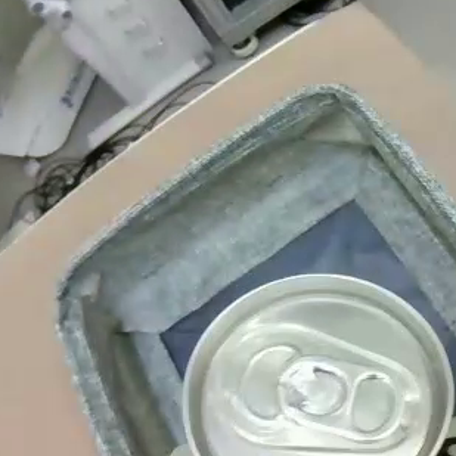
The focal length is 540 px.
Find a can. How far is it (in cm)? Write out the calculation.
Pixel: (318, 397)
Opposite edges: (183, 399), (452, 399)
Span in the image = 452 - 183 = 269 px
Real span ≈ 5.4 cm
Depth = focal length × real span / span in the image = 540 × 5.4 / 269 = 10.8 cm
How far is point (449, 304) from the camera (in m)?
0.309
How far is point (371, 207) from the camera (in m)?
0.339
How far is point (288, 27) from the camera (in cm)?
151.5
